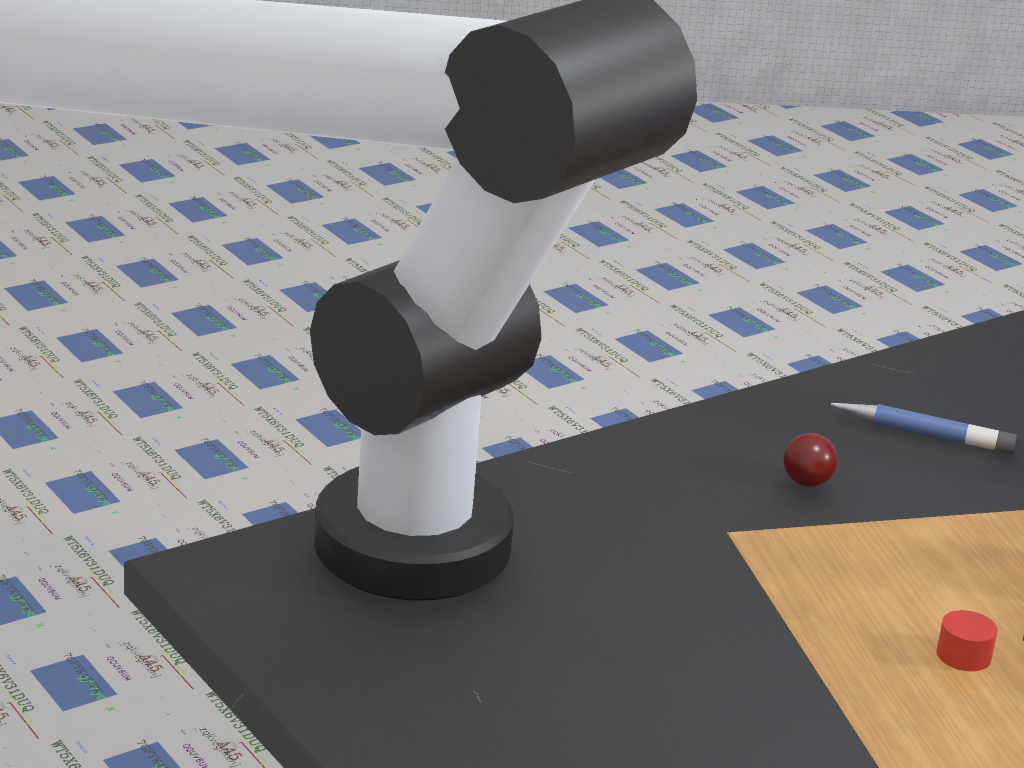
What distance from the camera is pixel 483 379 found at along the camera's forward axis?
4.564 feet

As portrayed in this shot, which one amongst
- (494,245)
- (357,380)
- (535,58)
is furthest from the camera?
(357,380)

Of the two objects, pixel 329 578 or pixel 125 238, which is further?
pixel 125 238

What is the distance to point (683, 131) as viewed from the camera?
1.28 m

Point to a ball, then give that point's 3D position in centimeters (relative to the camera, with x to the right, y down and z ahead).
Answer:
(810, 459), at (21.6, 5.5, 157.9)

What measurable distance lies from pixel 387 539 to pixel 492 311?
7.19 inches

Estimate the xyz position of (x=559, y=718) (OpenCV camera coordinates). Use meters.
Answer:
(0.029, 0.204, 1.326)

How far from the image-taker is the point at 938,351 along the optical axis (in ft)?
5.98

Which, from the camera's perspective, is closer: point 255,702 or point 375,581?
point 255,702

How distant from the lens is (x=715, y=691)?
1.36 meters

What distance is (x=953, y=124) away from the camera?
4.20m

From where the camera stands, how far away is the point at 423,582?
141.8 centimetres

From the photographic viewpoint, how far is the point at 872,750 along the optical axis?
52.02 inches

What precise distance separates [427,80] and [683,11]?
2941 millimetres

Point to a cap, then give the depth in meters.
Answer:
(966,640), 1.394 meters

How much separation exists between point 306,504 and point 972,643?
1483 mm

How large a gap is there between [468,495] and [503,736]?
0.20 m

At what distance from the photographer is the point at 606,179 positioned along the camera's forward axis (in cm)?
381.6

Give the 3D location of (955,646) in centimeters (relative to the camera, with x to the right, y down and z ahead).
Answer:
(28.5, 16.9, 139.9)
